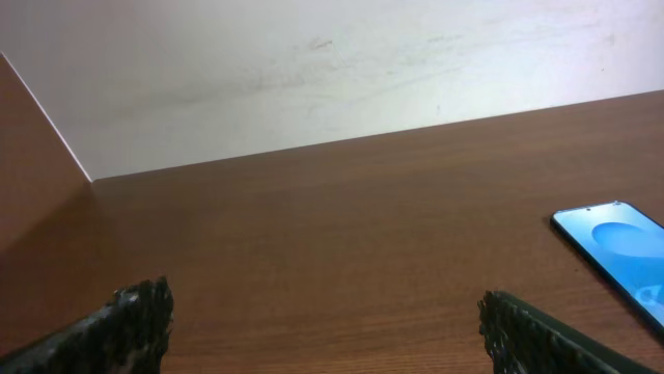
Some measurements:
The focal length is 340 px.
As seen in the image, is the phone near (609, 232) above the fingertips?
yes

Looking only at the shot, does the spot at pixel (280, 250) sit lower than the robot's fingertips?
no

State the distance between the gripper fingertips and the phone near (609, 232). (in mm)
336

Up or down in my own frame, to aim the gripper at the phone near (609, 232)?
down

